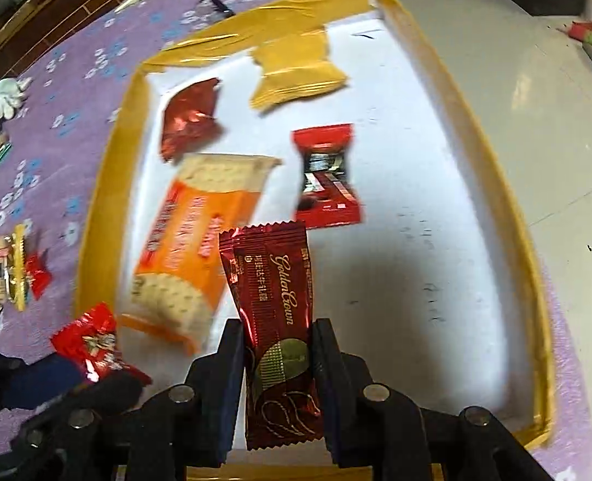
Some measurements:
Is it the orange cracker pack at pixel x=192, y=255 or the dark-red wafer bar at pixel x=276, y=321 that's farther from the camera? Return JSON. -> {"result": "orange cracker pack"}
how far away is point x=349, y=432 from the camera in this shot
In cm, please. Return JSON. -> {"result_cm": 7.0}
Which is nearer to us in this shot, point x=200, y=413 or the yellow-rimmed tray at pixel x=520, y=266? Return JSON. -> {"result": "point x=200, y=413"}
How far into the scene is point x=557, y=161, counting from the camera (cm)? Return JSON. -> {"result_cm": 90.9}
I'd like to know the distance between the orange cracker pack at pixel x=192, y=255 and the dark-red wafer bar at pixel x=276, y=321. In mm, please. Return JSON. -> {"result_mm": 83}
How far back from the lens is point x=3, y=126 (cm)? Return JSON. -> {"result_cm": 44.1}
